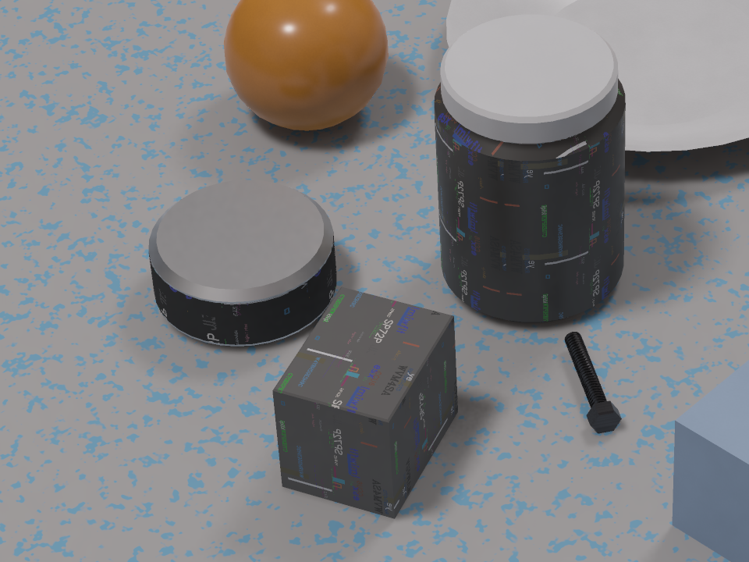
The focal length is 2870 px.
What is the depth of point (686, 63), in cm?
144.1
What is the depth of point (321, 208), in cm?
132.7
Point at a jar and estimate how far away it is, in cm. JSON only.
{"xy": [530, 168], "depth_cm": 124.0}
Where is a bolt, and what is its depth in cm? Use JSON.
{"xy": [599, 406], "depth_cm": 124.8}
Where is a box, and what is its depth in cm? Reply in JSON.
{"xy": [367, 401], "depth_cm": 119.0}
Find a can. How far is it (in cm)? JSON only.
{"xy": [243, 263], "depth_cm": 129.6}
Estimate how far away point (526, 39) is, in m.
1.270
